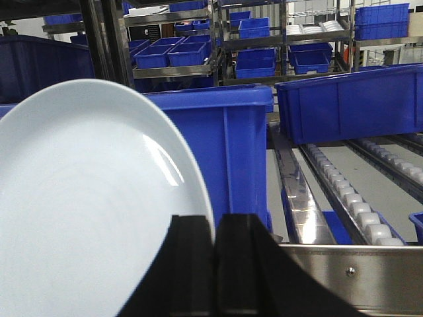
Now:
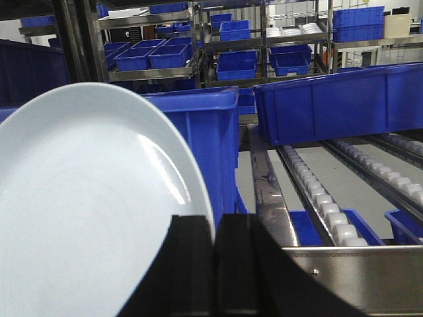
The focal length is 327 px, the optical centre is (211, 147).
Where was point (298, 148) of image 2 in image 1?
[322, 147]
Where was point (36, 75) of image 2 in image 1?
[63, 72]
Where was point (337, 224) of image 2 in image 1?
[369, 224]
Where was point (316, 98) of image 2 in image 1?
[341, 96]
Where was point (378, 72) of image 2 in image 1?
[407, 71]
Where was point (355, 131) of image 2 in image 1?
[381, 131]
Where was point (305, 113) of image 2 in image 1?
[329, 111]
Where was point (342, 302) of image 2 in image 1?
on the gripper
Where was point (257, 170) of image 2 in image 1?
[283, 168]
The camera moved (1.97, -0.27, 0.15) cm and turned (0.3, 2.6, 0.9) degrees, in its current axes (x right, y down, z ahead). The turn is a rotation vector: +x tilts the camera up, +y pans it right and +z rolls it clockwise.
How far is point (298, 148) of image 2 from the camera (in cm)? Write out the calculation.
In image 1: (322, 147)
Lens distortion: small
Corrected for the turn = (322, 147) rotated by (-0.3, -2.6, -0.9) degrees = (306, 147)
Parallax in x = 306 - 298 = 8 px, too small to triangulate
Depth by eye: about 92.6 cm
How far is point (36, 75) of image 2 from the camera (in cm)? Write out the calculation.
In image 1: (63, 72)
Lens distortion: small
Corrected for the turn = (63, 72) rotated by (-0.3, -2.6, -0.9) degrees = (44, 75)
Parallax in x = 44 - 36 = 8 px, too small to triangulate
Depth by eye: about 91.7 cm
